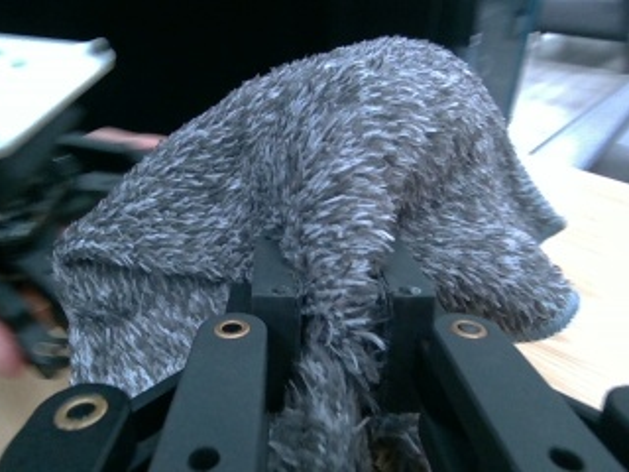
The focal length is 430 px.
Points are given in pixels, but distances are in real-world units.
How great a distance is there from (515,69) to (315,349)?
1991mm

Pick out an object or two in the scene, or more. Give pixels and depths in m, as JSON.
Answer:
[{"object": "grey fuzzy cloth", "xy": [346, 168], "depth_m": 0.091}]

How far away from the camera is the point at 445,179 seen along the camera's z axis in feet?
0.370

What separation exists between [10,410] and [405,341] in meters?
0.284

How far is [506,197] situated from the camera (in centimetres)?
14.0

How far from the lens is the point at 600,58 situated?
2.830 metres

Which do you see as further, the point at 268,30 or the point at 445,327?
the point at 268,30

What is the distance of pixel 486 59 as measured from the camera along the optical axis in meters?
1.685

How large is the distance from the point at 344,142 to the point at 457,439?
0.060 m

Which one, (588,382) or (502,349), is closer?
(502,349)

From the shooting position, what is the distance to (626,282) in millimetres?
334

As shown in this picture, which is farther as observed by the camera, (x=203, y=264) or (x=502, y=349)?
(x=203, y=264)

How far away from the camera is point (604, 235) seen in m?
0.381

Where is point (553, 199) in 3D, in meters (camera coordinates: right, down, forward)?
(0.231, -0.035, 0.427)

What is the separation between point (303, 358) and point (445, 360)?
2.6 centimetres

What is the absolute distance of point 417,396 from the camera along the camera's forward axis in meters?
0.080

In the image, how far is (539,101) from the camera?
7.493 ft

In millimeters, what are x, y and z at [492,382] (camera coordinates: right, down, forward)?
(25, 20, 61)
